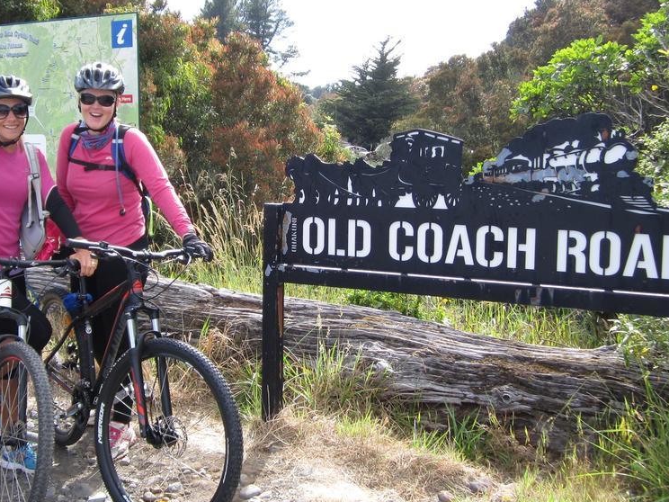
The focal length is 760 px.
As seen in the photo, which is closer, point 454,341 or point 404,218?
point 404,218

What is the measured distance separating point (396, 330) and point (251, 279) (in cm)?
179

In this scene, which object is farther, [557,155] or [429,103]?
[429,103]

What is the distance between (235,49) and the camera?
10206mm

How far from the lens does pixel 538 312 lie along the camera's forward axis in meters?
5.38

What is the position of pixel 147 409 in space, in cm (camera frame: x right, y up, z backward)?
(-73, -62, -294)

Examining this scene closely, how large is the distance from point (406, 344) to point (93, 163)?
2.04m

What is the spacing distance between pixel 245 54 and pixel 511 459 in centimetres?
754

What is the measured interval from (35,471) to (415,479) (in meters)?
1.67

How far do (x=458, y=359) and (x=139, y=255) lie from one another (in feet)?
6.69

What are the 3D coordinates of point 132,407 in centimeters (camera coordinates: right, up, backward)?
(-80, -62, -298)

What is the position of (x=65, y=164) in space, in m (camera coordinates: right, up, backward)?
(-1.30, 0.42, -3.56)

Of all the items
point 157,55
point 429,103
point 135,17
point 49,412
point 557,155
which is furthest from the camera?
point 429,103

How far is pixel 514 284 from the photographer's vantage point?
3.46 m

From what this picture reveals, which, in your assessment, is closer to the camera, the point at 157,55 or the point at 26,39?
the point at 26,39

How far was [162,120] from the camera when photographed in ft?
29.8

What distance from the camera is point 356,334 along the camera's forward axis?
456cm

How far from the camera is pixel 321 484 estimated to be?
3406 millimetres

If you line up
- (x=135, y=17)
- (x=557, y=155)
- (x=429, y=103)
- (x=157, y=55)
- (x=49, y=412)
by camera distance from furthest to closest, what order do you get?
1. (x=429, y=103)
2. (x=157, y=55)
3. (x=135, y=17)
4. (x=557, y=155)
5. (x=49, y=412)

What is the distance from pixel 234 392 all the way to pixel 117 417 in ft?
5.00

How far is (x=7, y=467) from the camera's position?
2.87 metres

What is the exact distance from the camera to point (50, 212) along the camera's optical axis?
11.0 ft

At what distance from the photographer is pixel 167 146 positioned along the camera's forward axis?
8308mm
